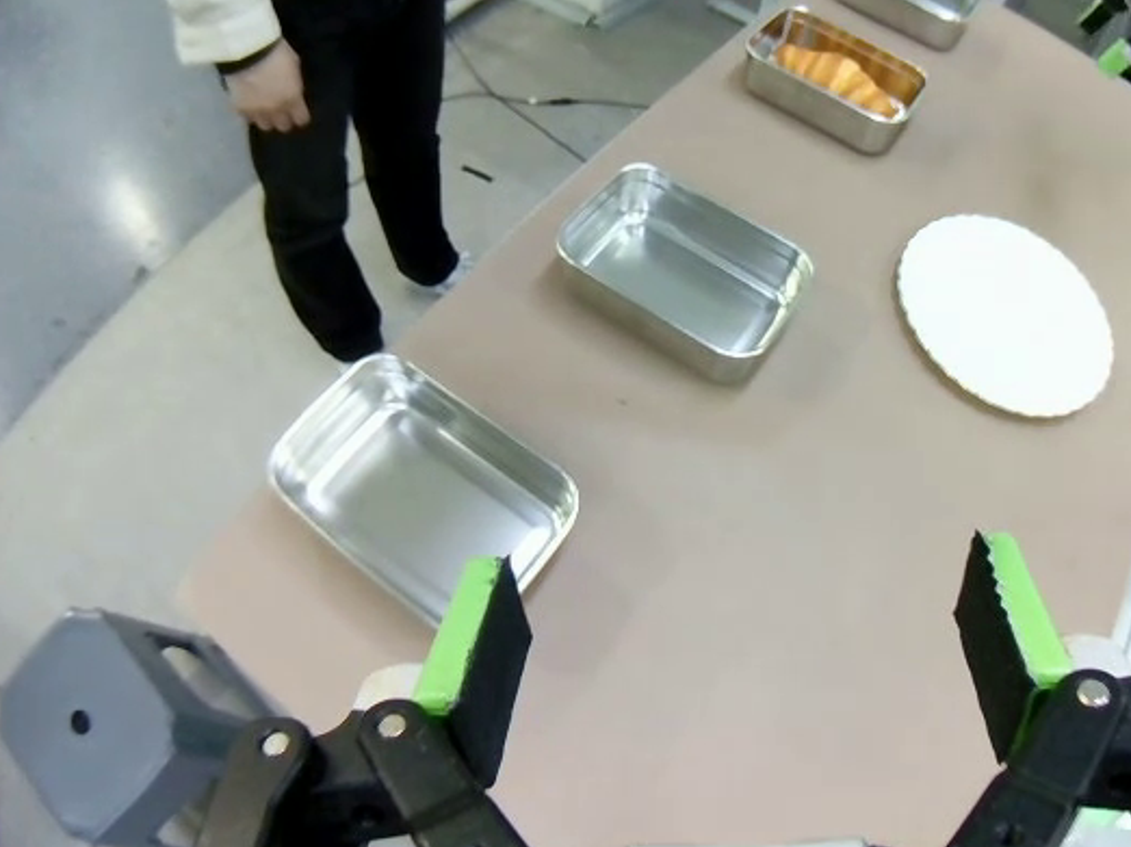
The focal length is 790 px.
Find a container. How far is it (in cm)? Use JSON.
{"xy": [674, 265], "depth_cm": 65.2}
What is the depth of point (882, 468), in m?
0.589
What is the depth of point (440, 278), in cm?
163.3
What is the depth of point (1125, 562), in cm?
57.8
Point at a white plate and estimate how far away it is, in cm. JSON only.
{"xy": [1008, 315], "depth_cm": 68.7}
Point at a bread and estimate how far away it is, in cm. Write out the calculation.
Pixel: (839, 74)
Opposite edges: (781, 45), (896, 102)
Apparent span = √((896 − 781)² + (102 − 45)²) = 128 px
Actual span ≈ 14.3 cm
Depth = focal length × actual span ÷ apparent span = 790 × 14.3 ÷ 128 = 88.3 cm
